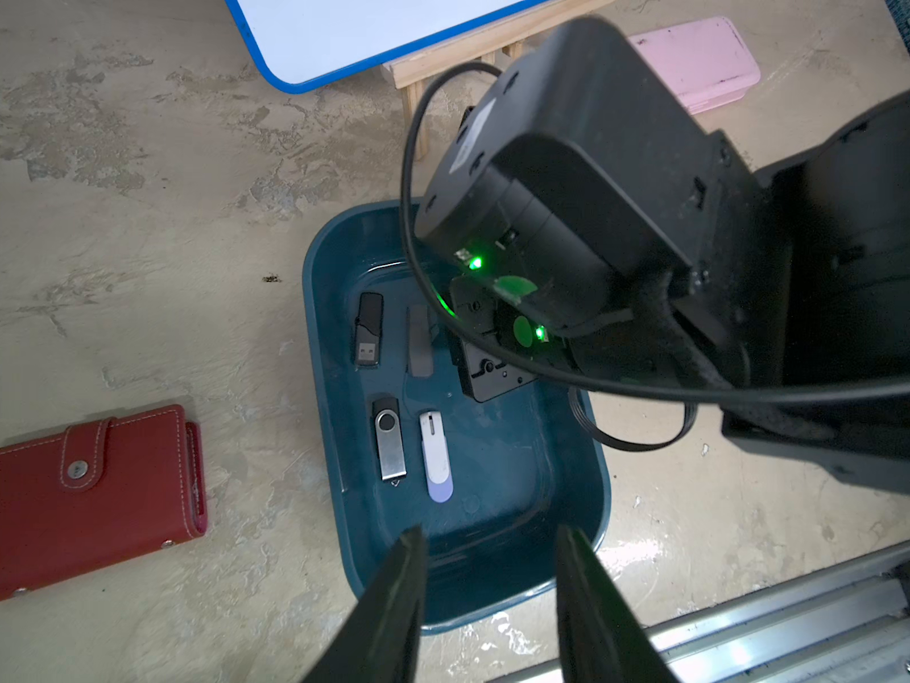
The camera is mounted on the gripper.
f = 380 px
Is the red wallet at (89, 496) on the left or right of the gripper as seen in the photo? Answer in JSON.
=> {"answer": "left"}
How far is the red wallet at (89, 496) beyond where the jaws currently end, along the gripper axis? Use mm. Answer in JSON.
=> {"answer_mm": 95}
